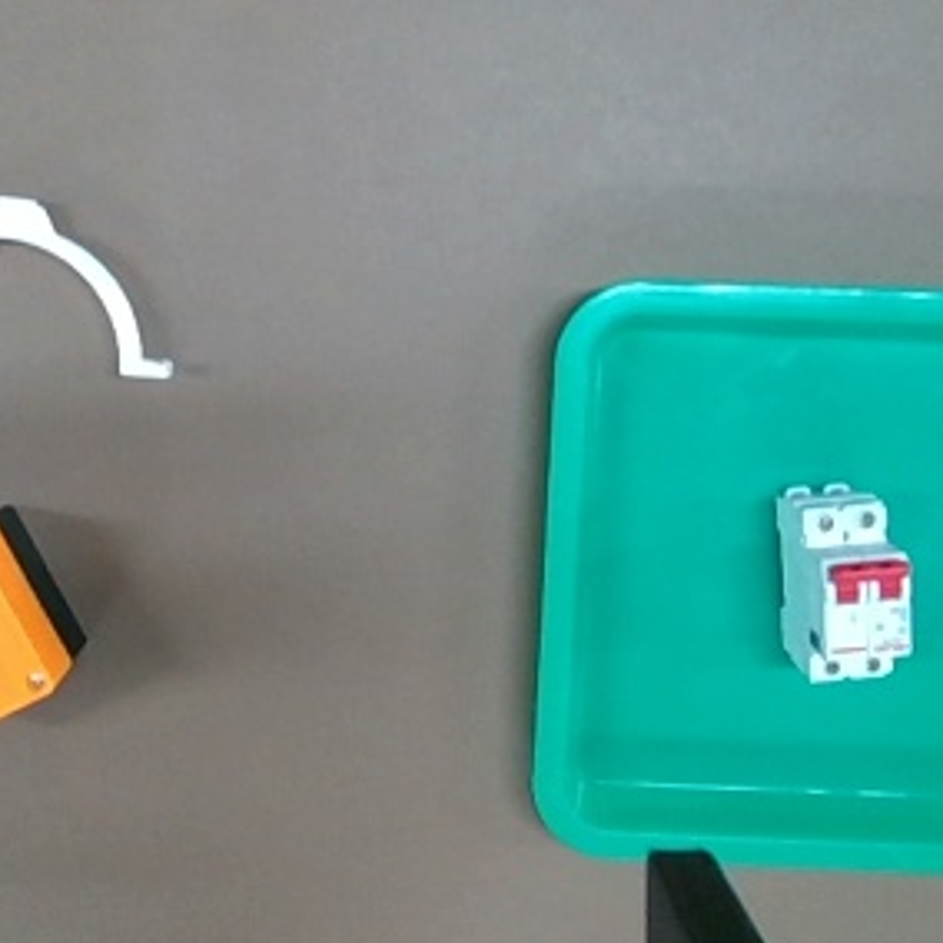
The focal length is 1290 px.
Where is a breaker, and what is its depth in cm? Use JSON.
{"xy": [845, 572], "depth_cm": 51.9}
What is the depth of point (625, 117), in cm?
56.3
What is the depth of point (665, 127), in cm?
56.3
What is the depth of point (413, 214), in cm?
57.4
